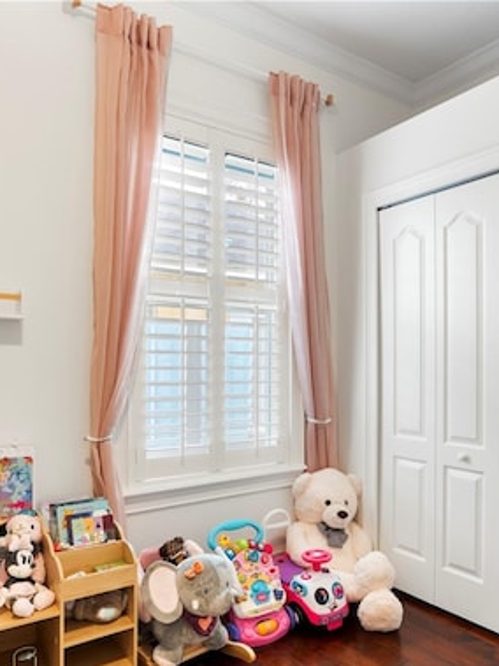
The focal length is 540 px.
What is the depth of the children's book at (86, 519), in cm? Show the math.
Edge pixels: (47, 527), (114, 518)
Actual size: about 26.8 cm
Apparent size = sqrt((114 - 47)^2 + (527 - 518)^2) = 68 px
Depth = focal length * actual size / apparent size = 540 * 26.8 / 68 = 212.8 cm
